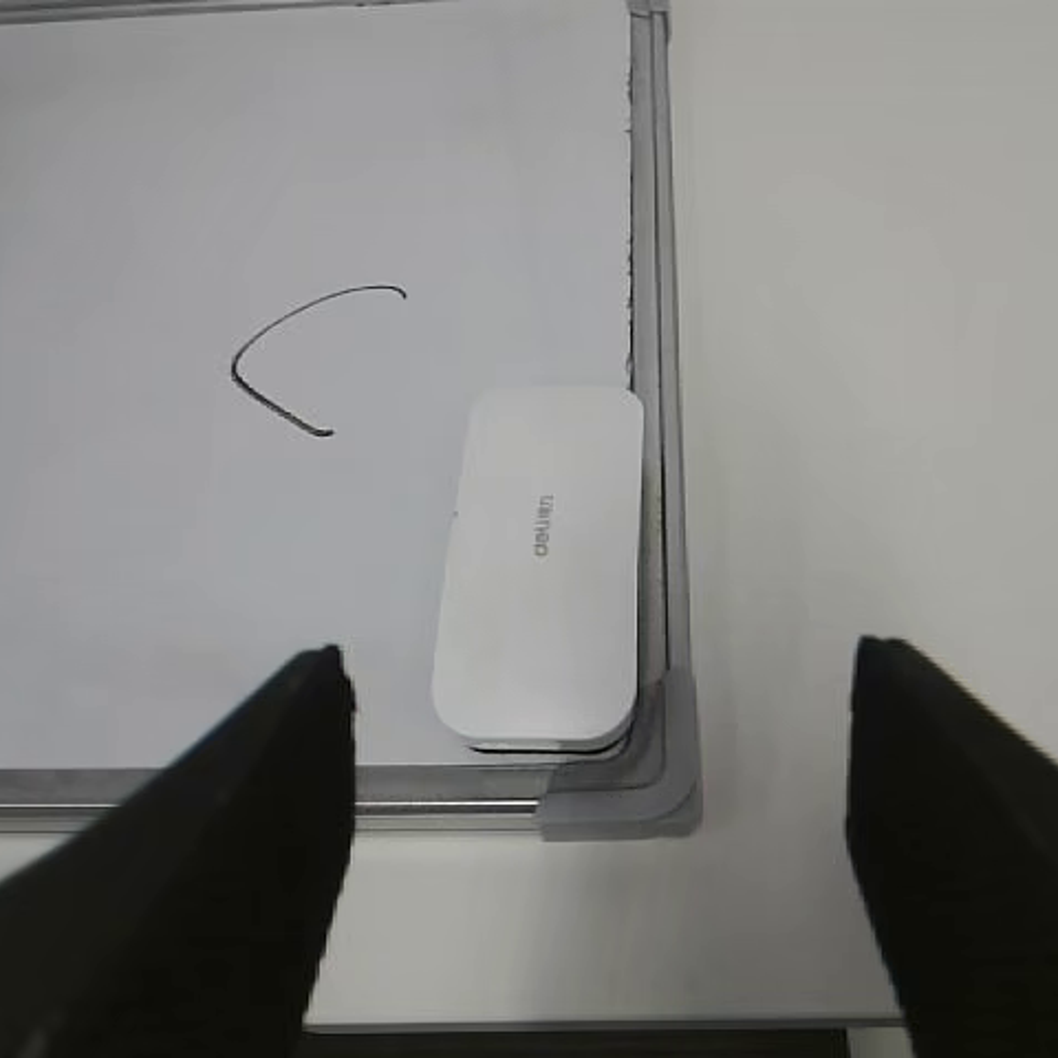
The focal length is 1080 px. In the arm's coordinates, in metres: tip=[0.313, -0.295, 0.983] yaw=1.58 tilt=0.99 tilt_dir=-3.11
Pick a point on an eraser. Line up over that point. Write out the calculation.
Eraser: pixel (541, 563)
Spot straight below the gripper: (617, 992)
Gap right in the picture ≈ -0.021 m
Gap up in the picture ≈ 0.124 m
Picture right, in the arm's axes = (cos(yaw), sin(yaw)) = (cos(1.58), sin(1.58)) = (-0.009, 1.000)
Picture up, in the arm's axes = (-sin(yaw), cos(yaw)) = (-1.000, -0.009)
Move = gap right * picture right + gap up * picture up = -0.021 * (-0.009, 1.000) + 0.124 * (-1.000, -0.009) = (-0.124, -0.022) m
Target = tip + move = (0.313, -0.295) + (-0.124, -0.022) = (0.189, -0.317) m
Distance to move = sqrt((-0.124)^2 + (-0.022)^2) = 0.126 m
Lined up already (within 0.02 m)? 0.126 >= 0.02, so no
